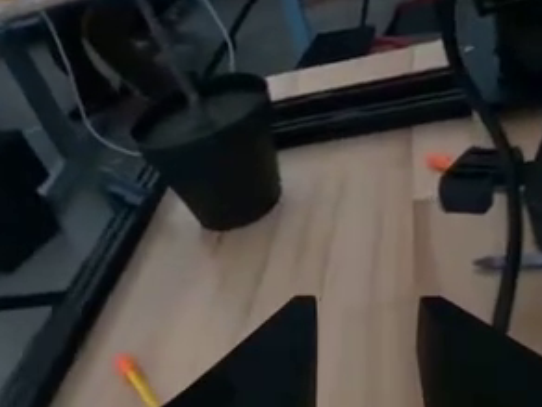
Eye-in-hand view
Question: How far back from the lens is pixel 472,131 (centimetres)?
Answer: 52.3 centimetres.

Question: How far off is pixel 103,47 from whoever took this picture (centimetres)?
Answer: 292.5 centimetres.

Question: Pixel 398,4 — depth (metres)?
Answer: 3.241 metres.

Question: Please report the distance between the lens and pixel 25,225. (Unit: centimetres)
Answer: 230.0 centimetres.

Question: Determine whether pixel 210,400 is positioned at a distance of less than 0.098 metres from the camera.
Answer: Yep.

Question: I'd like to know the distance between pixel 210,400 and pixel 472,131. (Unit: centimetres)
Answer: 50.0 centimetres.

